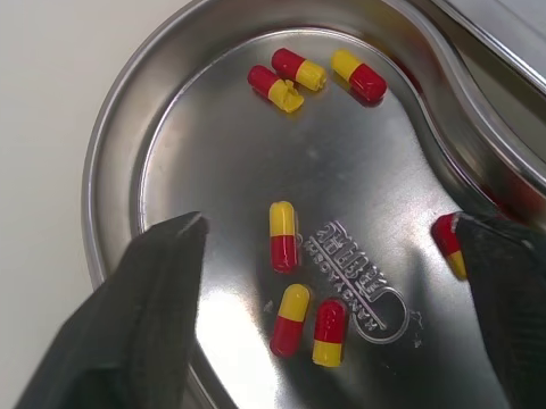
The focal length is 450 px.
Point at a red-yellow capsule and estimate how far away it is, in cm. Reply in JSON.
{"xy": [283, 247], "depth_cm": 13.2}
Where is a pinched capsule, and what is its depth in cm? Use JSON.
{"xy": [265, 82], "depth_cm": 14.4}
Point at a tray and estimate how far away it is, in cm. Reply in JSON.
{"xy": [184, 141], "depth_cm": 14.9}
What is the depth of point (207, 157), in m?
0.147
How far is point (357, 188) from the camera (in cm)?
13.7
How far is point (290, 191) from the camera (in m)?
0.140
